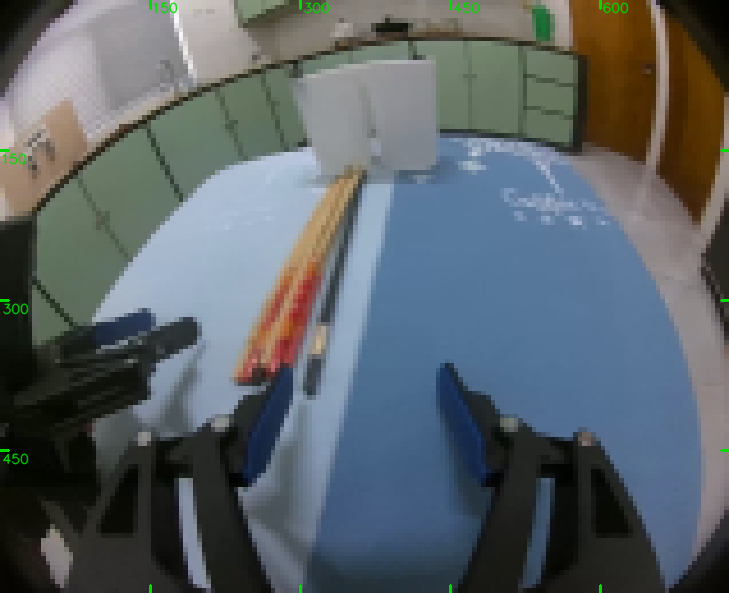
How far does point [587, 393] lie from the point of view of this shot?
About 101 mm
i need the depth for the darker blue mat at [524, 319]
About 138 mm
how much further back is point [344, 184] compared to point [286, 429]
About 136 mm
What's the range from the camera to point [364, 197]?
About 249 mm
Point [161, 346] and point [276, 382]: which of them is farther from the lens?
Point [161, 346]
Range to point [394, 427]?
About 116 mm
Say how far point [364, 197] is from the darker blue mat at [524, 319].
About 178 mm
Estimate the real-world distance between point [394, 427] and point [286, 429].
About 53 mm
